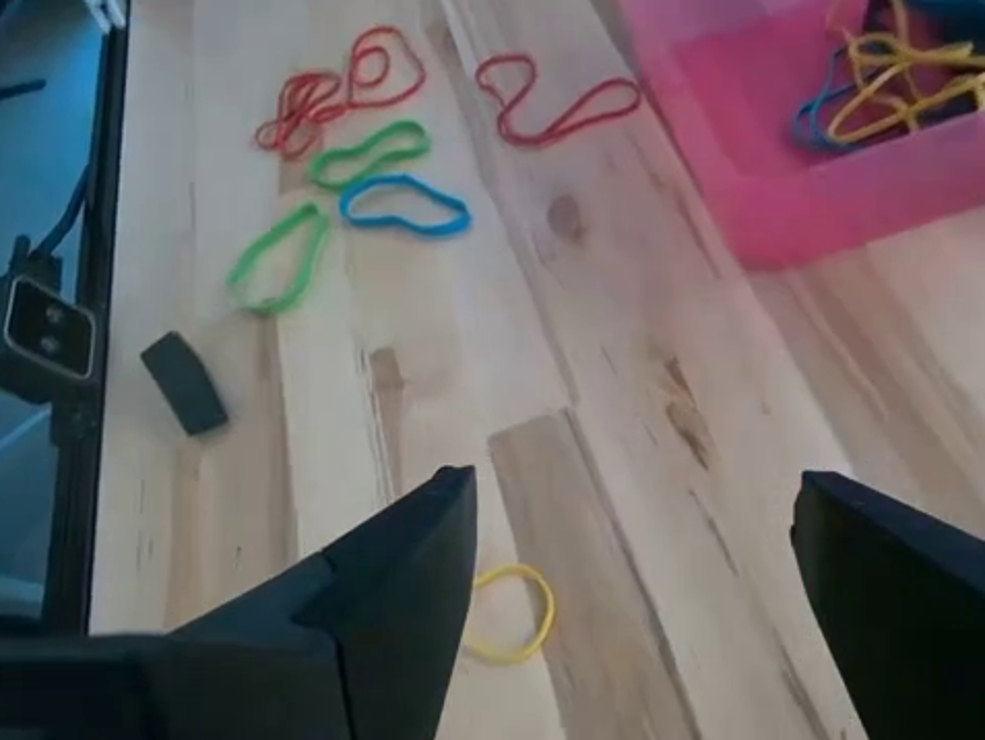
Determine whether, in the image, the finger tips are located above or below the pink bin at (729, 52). Below.
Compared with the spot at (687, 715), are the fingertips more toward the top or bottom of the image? Top.
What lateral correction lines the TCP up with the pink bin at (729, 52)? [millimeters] Right 73 millimeters.
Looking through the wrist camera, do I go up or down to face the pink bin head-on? Up.
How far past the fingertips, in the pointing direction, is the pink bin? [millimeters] 317 millimeters.
